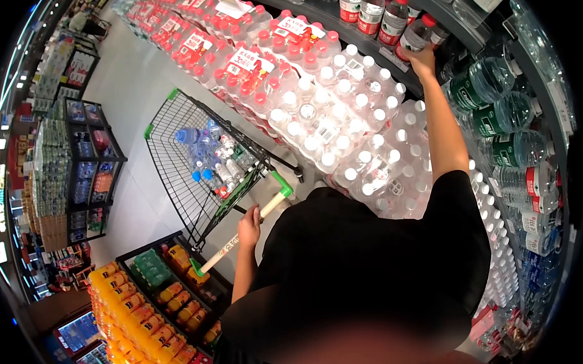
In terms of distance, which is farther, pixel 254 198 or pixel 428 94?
pixel 254 198

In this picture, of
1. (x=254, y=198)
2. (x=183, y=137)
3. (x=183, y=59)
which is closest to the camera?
(x=183, y=59)

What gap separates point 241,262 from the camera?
0.524m

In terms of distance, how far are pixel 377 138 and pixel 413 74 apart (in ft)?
0.797

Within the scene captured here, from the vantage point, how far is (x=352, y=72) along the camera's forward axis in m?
0.460

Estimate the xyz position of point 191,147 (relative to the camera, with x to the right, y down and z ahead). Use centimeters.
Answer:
(-59.9, -20.5, 105.5)

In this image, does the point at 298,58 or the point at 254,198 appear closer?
the point at 298,58

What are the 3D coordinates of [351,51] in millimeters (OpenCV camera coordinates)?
(180, -378, 463)

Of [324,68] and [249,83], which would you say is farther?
[249,83]

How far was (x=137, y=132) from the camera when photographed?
176.3 cm

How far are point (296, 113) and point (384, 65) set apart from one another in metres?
0.324

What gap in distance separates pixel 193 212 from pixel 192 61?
2.306 feet

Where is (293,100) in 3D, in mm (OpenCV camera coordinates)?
(7, -221, 505)

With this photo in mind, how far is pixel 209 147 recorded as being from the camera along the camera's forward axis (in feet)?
3.439

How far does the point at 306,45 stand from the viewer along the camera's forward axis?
0.475m

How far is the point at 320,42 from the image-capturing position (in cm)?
47.2

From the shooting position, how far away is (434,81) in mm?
322

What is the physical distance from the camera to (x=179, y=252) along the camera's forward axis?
152.4cm

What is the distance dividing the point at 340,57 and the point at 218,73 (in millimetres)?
371

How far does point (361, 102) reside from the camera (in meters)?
0.470

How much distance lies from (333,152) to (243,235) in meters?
0.358

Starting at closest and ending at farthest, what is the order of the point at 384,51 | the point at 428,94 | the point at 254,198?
the point at 428,94
the point at 384,51
the point at 254,198

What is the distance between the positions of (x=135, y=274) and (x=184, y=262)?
0.525m
